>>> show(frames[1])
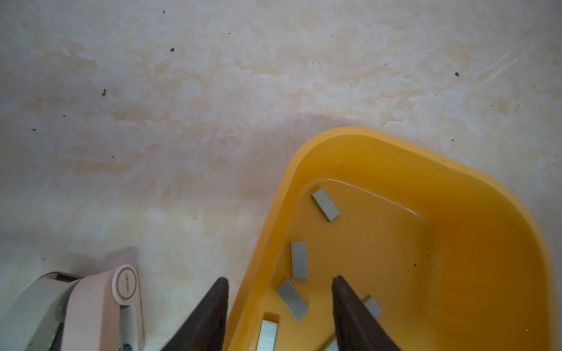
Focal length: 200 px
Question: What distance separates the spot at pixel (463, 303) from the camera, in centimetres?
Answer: Approximately 14.6 cm

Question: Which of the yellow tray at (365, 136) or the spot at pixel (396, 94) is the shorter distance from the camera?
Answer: The yellow tray at (365, 136)

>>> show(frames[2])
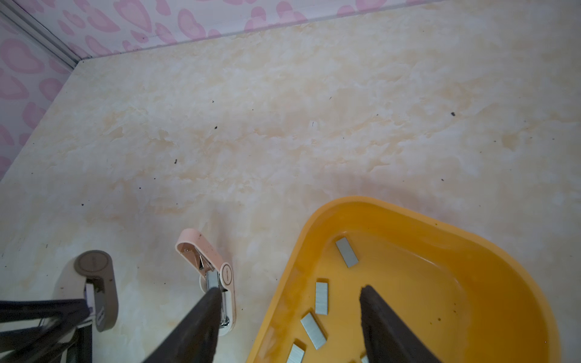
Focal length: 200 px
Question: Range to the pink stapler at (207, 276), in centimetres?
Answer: Approximately 22.1 cm

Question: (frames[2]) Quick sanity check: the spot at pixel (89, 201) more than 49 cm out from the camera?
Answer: No

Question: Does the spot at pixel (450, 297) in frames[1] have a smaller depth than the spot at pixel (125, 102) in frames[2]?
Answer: Yes

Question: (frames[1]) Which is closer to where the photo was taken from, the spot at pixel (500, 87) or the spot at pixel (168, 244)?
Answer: The spot at pixel (168, 244)

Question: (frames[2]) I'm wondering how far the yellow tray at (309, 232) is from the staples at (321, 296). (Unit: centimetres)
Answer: Approximately 7.5 cm

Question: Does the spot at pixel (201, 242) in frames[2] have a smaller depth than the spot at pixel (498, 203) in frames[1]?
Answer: No

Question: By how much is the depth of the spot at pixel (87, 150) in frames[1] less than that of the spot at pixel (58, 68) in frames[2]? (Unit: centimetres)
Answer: 37.3 cm

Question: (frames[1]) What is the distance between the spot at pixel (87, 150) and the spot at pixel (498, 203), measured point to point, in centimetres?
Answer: Approximately 33.1 cm

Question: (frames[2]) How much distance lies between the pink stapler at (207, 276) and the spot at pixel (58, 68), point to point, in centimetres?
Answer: Approximately 74.8 cm

